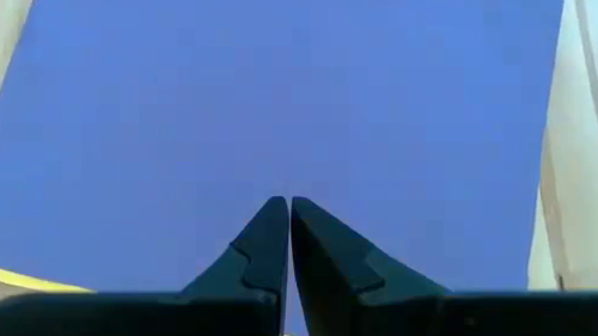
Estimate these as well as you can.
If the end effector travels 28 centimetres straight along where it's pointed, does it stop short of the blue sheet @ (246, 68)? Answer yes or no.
no
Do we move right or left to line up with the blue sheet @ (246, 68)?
left
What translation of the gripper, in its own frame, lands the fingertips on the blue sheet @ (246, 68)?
left: 1.6 centimetres; up: 2.3 centimetres; forward: 13.2 centimetres
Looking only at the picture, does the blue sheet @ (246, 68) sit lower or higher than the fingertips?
higher
